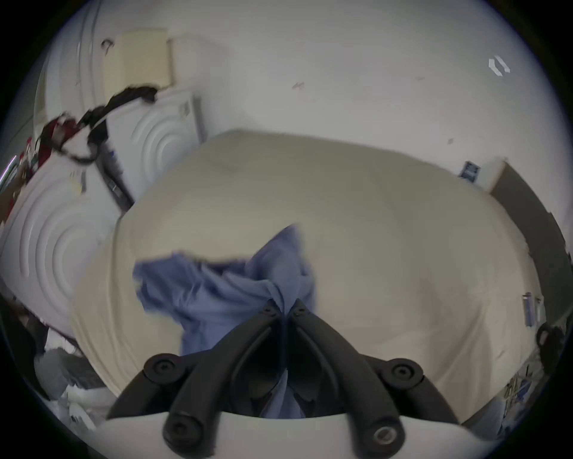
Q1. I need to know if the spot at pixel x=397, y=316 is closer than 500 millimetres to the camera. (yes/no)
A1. yes

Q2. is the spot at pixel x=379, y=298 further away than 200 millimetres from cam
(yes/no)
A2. yes

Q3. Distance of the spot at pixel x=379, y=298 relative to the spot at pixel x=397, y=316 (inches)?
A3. About 2.0 inches apart.

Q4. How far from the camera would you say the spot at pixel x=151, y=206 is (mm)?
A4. The spot at pixel x=151, y=206 sits about 415 millimetres away.

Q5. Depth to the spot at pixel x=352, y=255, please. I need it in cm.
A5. Somewhere near 31.3 centimetres.

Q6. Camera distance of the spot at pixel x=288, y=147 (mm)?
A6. Roughly 656 millimetres from the viewpoint.

